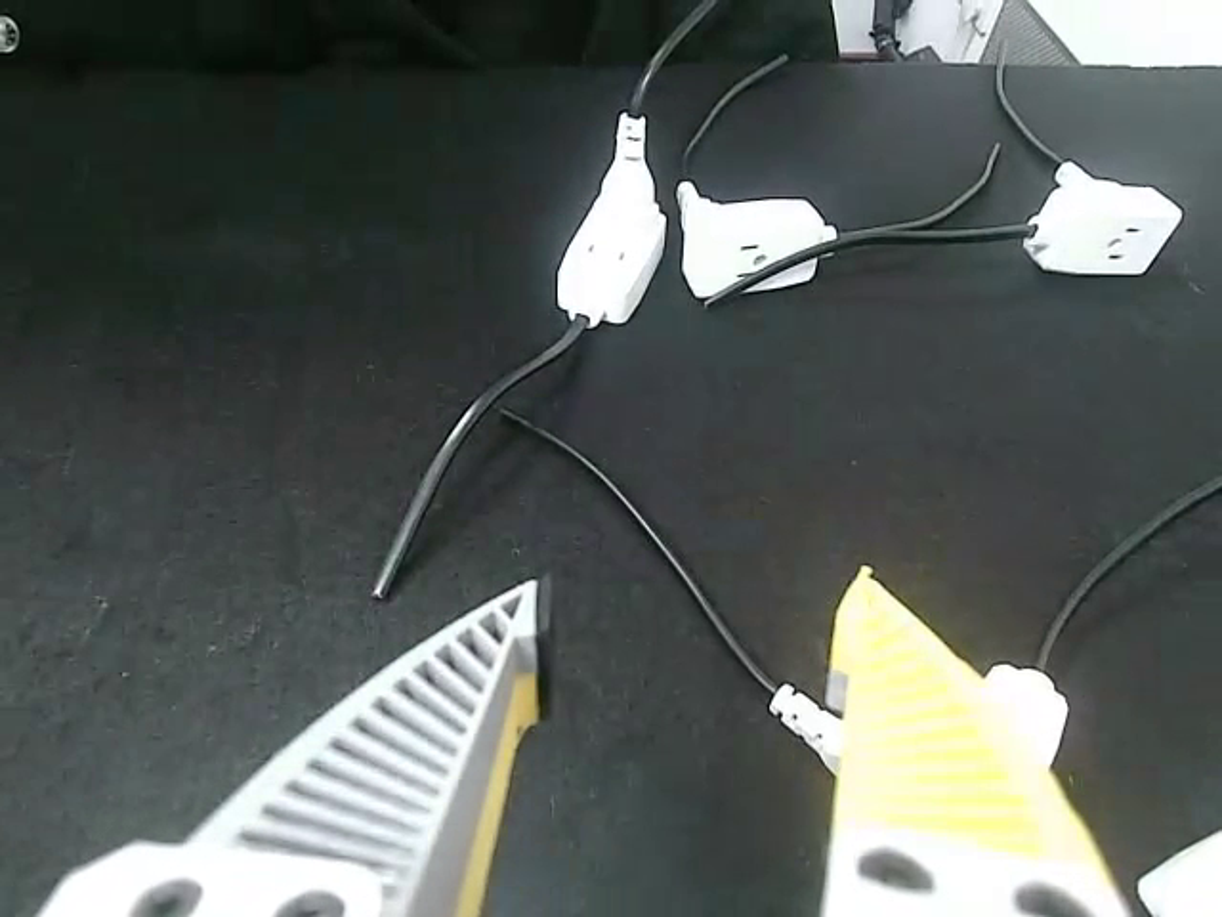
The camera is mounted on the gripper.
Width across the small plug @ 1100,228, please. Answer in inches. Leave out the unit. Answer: 1.3
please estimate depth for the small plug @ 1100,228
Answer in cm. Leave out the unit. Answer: 32.1
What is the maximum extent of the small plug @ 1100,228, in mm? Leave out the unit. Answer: 48
